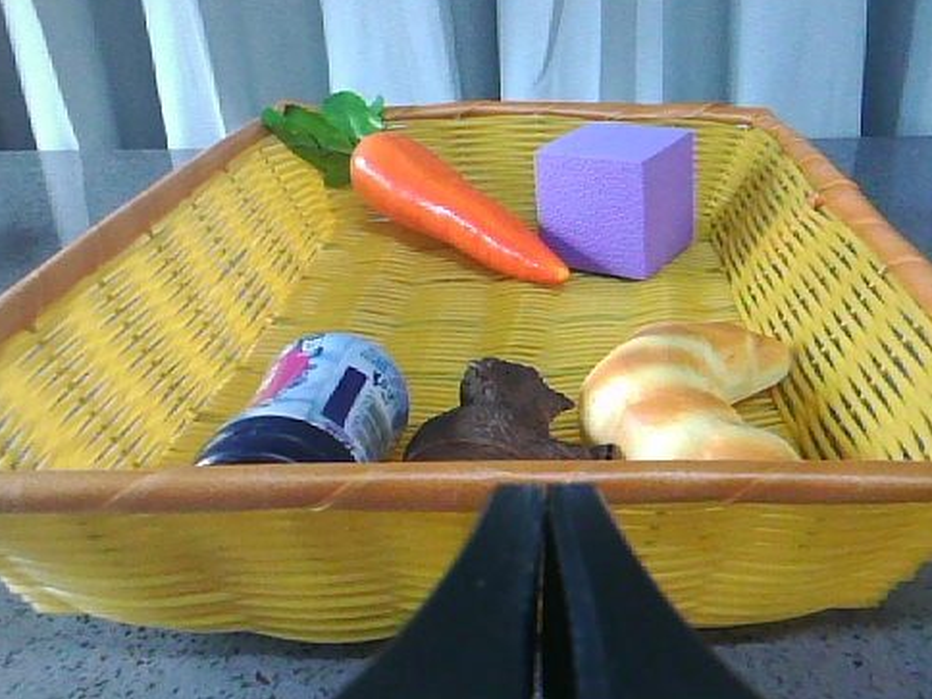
- In photo terms, if a rope tied to the croissant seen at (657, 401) is pulled rightwards, does the croissant move toward the centre or away from the centre?
[A] toward the centre
[B] away from the centre
- B
- If we cropped this photo down to only its right half, would the croissant still be in it?
[A] yes
[B] no
- A
- First claim: the carrot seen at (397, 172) is nearer the camera than the croissant. Second claim: the croissant is nearer the camera than the carrot. Which is false, the second claim or the first claim?
[A] the second claim
[B] the first claim
- B
- Zoomed in at the bottom of this image and scrolling up, which of the croissant or the purple cube seen at (615, 181) comes into view first?
[A] the croissant
[B] the purple cube
- A
- Scanning the image left to right, which of the carrot or the purple cube seen at (615, 181) would the arm reach last?
[A] the purple cube
[B] the carrot
- A
